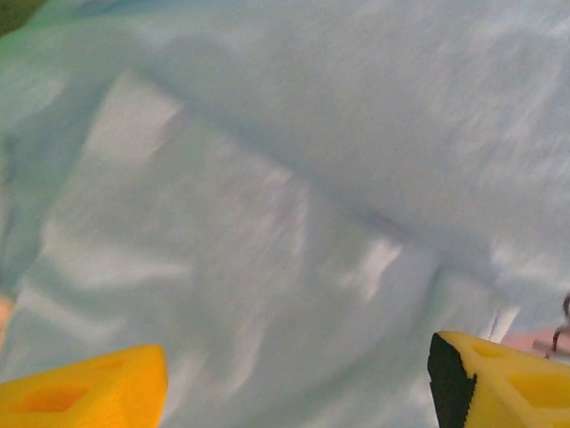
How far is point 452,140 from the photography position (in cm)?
14.6

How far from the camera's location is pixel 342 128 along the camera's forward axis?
14.8 centimetres

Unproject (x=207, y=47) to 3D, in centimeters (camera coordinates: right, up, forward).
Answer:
(-3.0, 6.4, 14.7)

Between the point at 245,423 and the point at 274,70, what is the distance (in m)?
0.14

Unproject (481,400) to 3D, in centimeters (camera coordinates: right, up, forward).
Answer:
(3.5, -3.3, 6.8)

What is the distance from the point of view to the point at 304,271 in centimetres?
15.3

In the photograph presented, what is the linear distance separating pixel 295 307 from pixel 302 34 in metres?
0.10

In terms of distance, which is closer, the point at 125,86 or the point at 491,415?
the point at 491,415

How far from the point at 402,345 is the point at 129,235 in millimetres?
116

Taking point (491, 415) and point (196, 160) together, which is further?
point (196, 160)

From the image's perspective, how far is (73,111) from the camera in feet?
0.50

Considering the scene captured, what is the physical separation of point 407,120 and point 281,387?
116 millimetres

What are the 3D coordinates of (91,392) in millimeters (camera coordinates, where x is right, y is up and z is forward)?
(-34, -31, 68)

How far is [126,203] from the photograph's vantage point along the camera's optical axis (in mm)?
153

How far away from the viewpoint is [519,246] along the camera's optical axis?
14.8 centimetres

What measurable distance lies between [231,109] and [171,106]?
0.076 feet

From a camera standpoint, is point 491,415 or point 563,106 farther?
point 563,106

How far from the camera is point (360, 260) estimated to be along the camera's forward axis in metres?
0.15

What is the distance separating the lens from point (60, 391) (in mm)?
73

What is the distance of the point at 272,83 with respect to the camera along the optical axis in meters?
0.15

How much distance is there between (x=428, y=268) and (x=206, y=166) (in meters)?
0.10
